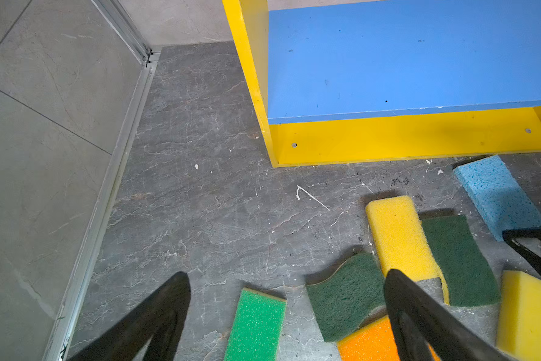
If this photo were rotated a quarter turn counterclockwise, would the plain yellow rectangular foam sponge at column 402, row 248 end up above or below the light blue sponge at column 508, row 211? below
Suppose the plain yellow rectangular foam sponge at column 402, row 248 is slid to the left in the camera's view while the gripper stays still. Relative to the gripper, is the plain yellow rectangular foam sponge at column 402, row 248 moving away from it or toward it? toward it
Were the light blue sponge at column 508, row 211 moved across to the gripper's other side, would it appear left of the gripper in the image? yes
